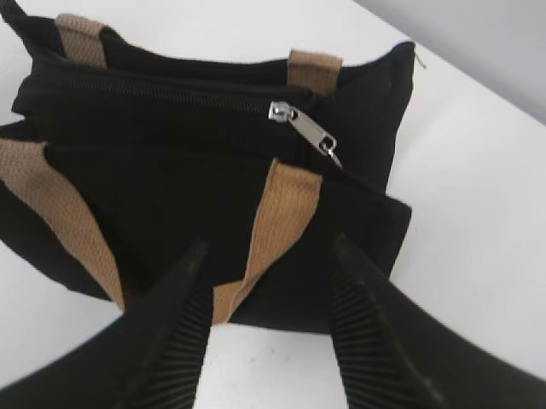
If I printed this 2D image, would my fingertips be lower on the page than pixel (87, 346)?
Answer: No.
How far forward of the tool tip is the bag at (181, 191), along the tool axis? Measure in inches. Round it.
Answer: Approximately 3 in.
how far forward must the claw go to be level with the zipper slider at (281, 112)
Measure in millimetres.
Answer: Approximately 79 mm.
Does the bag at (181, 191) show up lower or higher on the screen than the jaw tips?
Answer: Higher.
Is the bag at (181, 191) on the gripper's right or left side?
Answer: Left.
